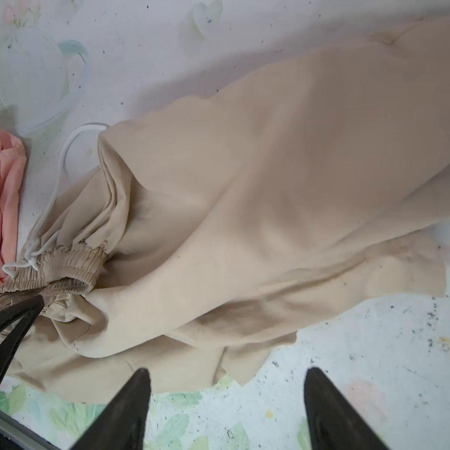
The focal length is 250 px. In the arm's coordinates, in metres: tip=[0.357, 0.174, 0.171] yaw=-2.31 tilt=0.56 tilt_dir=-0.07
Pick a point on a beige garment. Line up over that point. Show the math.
Beige garment: pixel (250, 210)
Where the gripper would land: (275, 302)
Offset right in the picture: about -0.011 m
Offset up in the picture: about 0.063 m
Picture right, in the arm's axes = (cos(yaw), sin(yaw)) = (cos(-2.31), sin(-2.31)) = (-0.674, -0.739)
Picture up, in the arm's axes = (-sin(yaw), cos(yaw)) = (0.739, -0.674)
Move = offset right * picture right + offset up * picture up = -0.011 * (-0.674, -0.739) + 0.063 * (0.739, -0.674) = (0.054, -0.034) m
New position = tip + move = (0.357, 0.174) + (0.054, -0.034) = (0.411, 0.140) m
Distance to move = sqrt(0.054^2 + (-0.034)^2) = 0.064 m
Lined up already (within 0.02 m)? 0.064 >= 0.02, so no
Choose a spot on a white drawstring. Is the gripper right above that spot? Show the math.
White drawstring: pixel (33, 250)
Where the gripper would land: (275, 302)
Offset right in the picture: about -0.292 m
Offset up in the picture: about 0.028 m
Picture right, in the arm's axes = (cos(yaw), sin(yaw)) = (cos(-2.31), sin(-2.31)) = (-0.674, -0.739)
Picture up, in the arm's axes = (-sin(yaw), cos(yaw)) = (0.739, -0.674)
Move = offset right * picture right + offset up * picture up = -0.292 * (-0.674, -0.739) + 0.028 * (0.739, -0.674) = (0.217, 0.197) m
New position = tip + move = (0.357, 0.174) + (0.217, 0.197) = (0.574, 0.371) m
Distance to move = sqrt(0.217^2 + 0.197^2) = 0.293 m
Lined up (within 0.02 m)? 0.293 >= 0.02, so no
